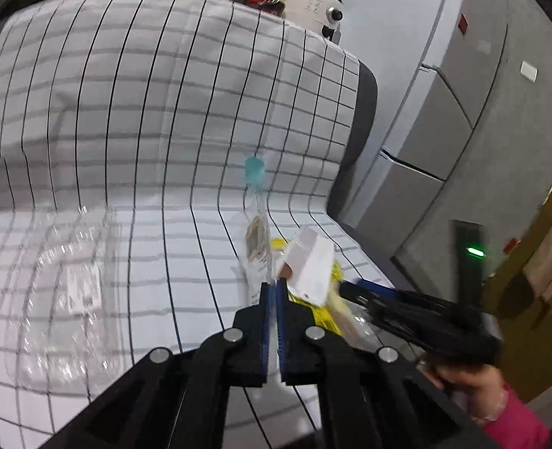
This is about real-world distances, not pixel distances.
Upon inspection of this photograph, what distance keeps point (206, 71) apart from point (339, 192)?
0.509 m

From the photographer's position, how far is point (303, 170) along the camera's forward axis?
0.427 metres

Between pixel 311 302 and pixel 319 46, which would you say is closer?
pixel 311 302

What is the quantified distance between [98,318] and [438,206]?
1177 mm

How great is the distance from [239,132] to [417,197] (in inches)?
26.64

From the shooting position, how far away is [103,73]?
0.186m

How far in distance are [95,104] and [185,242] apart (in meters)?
0.226

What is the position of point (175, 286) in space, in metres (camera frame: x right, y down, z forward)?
(-0.105, 0.064, 0.223)

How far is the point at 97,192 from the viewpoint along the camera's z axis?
270 millimetres

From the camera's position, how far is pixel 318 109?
0.381 meters

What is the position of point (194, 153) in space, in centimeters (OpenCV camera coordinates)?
(-12.1, -10.8, 32.3)

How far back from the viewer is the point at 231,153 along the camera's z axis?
35.4 centimetres

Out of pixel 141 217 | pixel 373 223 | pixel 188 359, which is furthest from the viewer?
pixel 373 223

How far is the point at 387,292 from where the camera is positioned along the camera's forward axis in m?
0.218

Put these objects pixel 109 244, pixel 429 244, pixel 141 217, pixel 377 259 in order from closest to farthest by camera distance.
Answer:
pixel 109 244 < pixel 141 217 < pixel 377 259 < pixel 429 244

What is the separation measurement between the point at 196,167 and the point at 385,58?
57.8 cm

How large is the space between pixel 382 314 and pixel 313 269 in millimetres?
177

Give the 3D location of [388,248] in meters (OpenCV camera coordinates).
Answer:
(0.475, 0.100, 0.906)

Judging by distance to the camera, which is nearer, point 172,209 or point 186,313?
point 186,313

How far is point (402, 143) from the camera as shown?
0.482 m

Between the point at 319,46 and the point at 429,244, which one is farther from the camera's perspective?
the point at 429,244

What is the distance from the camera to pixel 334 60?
35.5 cm

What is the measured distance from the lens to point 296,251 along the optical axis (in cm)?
35.6
